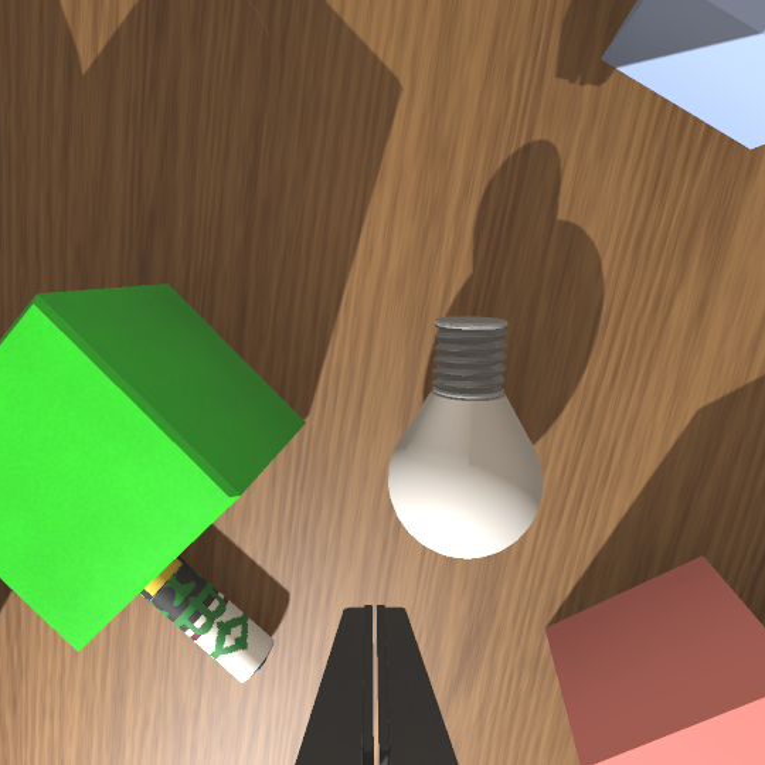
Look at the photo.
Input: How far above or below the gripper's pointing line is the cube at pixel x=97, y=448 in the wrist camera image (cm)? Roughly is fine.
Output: 2 cm up
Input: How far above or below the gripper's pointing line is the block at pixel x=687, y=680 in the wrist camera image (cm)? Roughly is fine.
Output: 3 cm down
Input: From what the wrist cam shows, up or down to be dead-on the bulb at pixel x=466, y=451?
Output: up
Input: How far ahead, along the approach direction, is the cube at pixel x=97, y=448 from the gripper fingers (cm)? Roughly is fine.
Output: 2 cm
